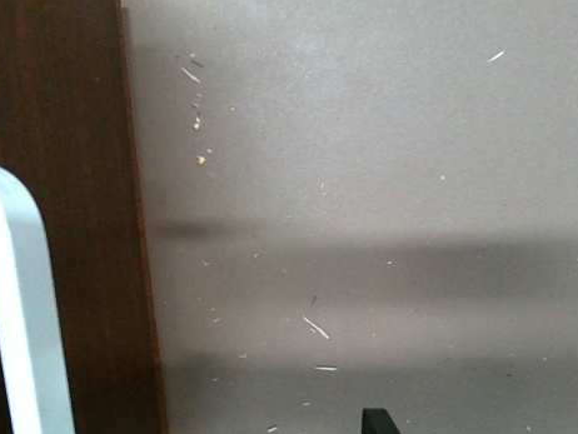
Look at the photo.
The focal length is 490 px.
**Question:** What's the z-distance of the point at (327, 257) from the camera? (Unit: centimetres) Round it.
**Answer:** Looks like 23 centimetres.

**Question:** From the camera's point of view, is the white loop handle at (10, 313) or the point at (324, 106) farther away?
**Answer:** The point at (324, 106) is deeper.

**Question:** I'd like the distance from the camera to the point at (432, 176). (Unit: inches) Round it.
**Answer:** About 9 inches from the camera.

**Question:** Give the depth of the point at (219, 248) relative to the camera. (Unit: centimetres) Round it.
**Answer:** Somewhere near 24 centimetres.

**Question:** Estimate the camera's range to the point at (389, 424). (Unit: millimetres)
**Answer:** Estimated at 136 millimetres.

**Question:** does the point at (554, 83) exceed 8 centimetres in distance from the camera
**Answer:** Yes.

